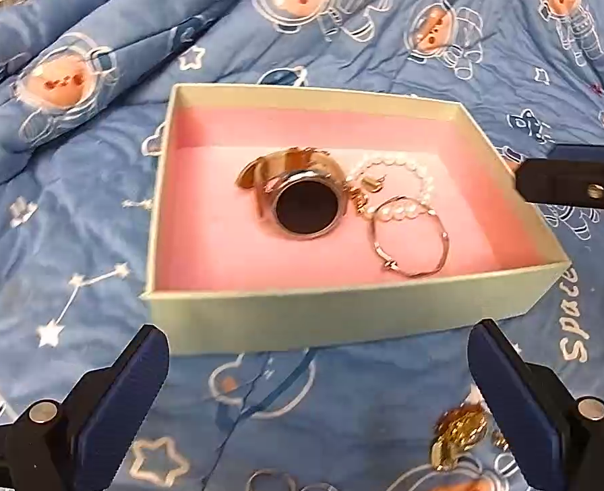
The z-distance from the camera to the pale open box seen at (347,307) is 163 mm.
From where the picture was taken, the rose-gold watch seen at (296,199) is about 212 mm away.
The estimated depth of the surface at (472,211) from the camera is 267 mm.
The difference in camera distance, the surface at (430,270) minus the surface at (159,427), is 82 mm.
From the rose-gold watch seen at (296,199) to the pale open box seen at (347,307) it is 72 mm.
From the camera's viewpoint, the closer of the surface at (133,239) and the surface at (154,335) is the surface at (154,335).
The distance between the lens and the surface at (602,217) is 288 mm.
